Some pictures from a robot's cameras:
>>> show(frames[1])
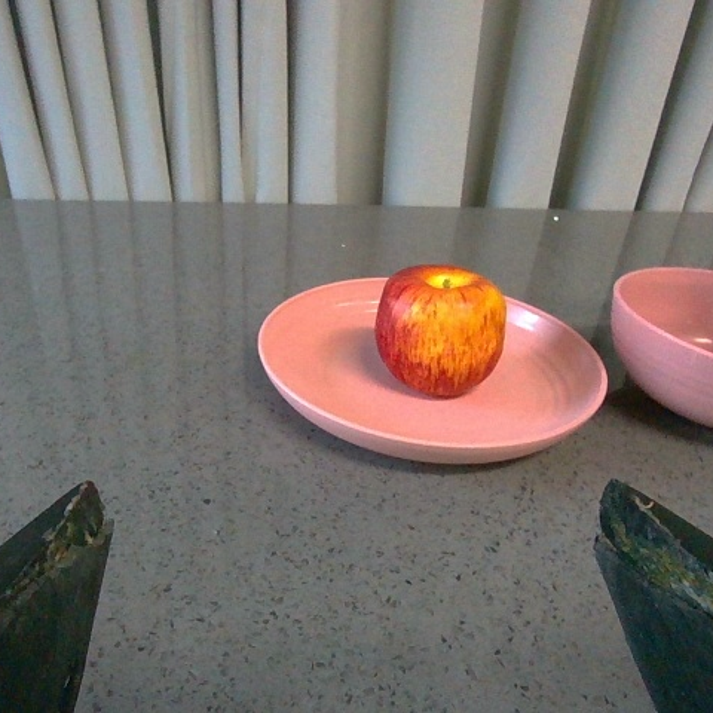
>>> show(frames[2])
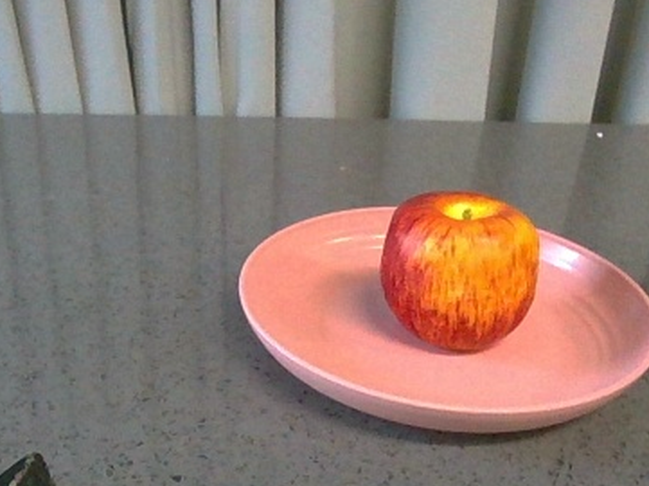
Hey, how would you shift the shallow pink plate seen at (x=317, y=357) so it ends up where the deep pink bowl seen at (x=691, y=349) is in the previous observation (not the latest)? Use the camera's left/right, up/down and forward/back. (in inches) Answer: right 6.7in, up 0.1in and back 3.8in
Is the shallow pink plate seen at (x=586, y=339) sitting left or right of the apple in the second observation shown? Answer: right
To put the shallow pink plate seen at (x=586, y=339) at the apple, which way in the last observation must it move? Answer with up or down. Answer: up
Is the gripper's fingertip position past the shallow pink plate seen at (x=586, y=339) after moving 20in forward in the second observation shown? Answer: yes
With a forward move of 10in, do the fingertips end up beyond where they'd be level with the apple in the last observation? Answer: yes
